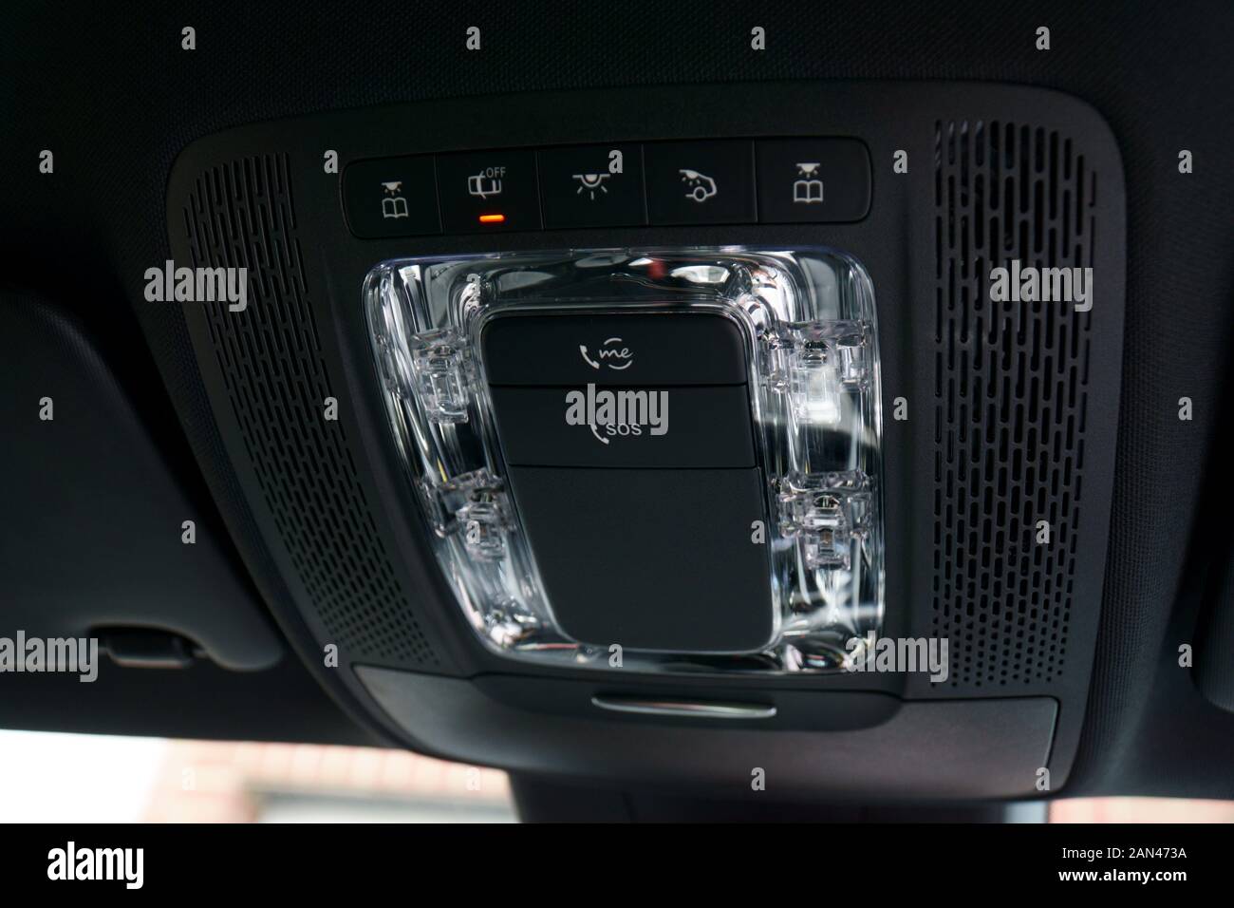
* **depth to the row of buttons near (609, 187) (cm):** 35
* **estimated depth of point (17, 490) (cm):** 43
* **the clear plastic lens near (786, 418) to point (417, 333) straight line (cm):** 9
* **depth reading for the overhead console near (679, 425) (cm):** 37
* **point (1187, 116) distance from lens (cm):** 33
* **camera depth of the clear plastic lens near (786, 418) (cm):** 38
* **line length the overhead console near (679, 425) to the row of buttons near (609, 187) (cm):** 6
